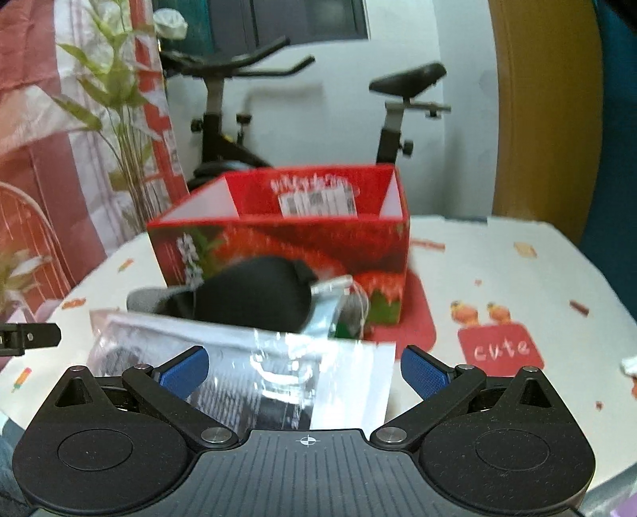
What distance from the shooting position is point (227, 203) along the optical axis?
1.673ft

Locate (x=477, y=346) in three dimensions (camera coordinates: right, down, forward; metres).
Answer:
(0.184, 0.074, 0.274)

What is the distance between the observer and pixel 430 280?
38.2 centimetres

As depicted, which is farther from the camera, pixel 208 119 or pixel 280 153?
pixel 280 153

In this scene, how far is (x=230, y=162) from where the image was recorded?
935mm

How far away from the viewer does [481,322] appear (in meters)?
0.30

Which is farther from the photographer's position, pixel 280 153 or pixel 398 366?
pixel 280 153

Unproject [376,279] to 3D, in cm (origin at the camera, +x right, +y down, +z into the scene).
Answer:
(7.0, 0.2, 29.2)

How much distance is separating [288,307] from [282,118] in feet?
3.54

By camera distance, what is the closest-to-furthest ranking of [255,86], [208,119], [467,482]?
[467,482] → [208,119] → [255,86]

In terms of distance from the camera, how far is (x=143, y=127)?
641mm

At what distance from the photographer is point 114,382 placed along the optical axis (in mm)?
82

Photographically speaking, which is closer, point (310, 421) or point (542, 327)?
point (310, 421)

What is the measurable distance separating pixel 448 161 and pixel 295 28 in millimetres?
872

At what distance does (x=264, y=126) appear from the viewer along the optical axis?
110.9 cm

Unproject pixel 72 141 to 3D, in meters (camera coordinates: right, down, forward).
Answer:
(-0.489, -0.284, 0.427)

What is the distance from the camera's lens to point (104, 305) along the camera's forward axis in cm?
42.0

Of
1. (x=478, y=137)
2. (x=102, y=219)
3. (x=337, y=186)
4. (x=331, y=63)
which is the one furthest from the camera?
(x=331, y=63)

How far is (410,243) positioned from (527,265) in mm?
206

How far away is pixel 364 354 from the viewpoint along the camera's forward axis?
20.0 cm

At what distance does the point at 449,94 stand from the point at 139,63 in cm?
101.5

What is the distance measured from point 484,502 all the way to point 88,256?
0.71 m

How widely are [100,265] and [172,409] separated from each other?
0.65m
